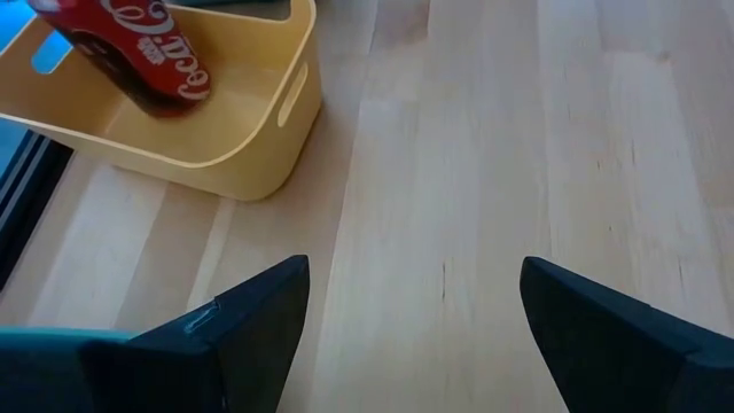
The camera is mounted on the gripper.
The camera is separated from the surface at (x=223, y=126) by 303 millimetres.
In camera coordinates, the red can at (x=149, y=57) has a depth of 259 millimetres.
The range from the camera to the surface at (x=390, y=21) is 334 millimetres.
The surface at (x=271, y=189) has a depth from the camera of 264 millimetres.
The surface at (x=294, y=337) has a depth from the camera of 94 millimetres.
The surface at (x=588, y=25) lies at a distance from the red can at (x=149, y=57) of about 345 millimetres.
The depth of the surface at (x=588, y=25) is 308 millimetres.
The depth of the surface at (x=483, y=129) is 278 millimetres.
